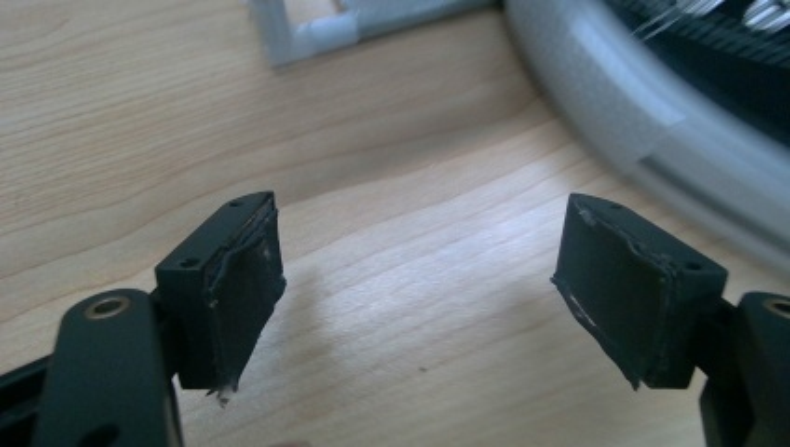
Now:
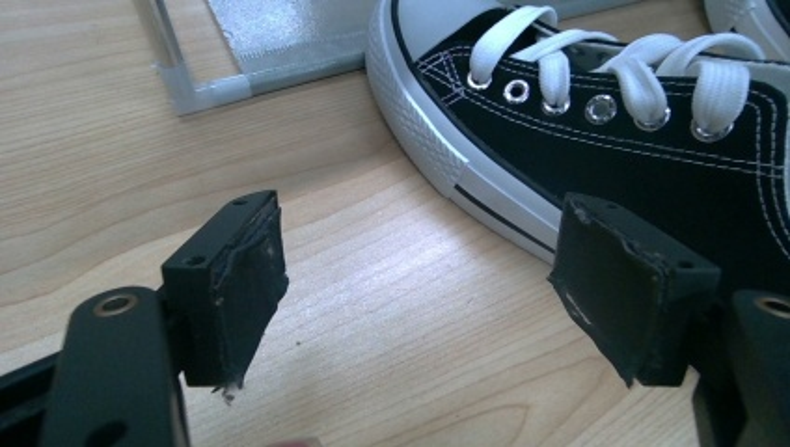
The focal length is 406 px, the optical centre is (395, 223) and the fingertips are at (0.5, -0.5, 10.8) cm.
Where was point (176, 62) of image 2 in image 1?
[271, 4]
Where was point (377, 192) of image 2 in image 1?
[522, 166]
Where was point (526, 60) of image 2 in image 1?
out of view
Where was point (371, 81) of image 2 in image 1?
[513, 20]
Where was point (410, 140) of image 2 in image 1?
[572, 96]
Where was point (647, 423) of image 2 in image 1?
out of view
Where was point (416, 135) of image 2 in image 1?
[584, 88]
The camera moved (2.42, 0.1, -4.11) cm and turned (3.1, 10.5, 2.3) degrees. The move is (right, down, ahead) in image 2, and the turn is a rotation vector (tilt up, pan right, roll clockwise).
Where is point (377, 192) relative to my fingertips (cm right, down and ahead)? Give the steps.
Match in image 1: (522, 166)
Lens distortion: small
Without the rotation = (522, 166) rotated by (-3.1, -10.5, -2.3) degrees = (442, 187)
Parallax in x = 442 - 377 = 65 px
Pixels from centre = 442 - 395 = 47 px
Depth = (focal length · move right - pixels from centre · move ahead) / parallax = (406 · 2.42 - 47 · (-4.11)) / 65 = (982.52 - (-193.17)) / 65 = 1175.69 / 65 = 18.1 cm
Right of the camera = (x - centre x) · depth / focal length = (377 - 395) · 18.1 / 406 = -0.8 cm
Down from the camera = (y - centre y) · depth / focal length = (192 - 223) · 18.1 / 406 = -1.4 cm
From the fingertips = (right, down, depth) - fingertips = (-0.8, -1.4, 18.1) - (0.5, -0.5, 10.8) = (-1.3, -0.9, 7.3) cm
Is that point where the fingertips would close? no
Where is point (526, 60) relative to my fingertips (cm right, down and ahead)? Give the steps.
Match in image 1: out of view, so can't triangulate
Depth ≈ 16.0 cm
Right of the camera = (x - centre x) · depth / focal length = (526 - 395) · 16.0 / 406 = 5.2 cm
Down from the camera = (y - centre y) · depth / focal length = (60 - 223) · 16.0 / 406 = -6.4 cm
From the fingertips = (right, down, depth) - fingertips = (5.2, -6.4, 16.0) - (0.5, -0.5, 10.8) = (4.7, -5.9, 5.2) cm
Is that point where the fingertips would close? no
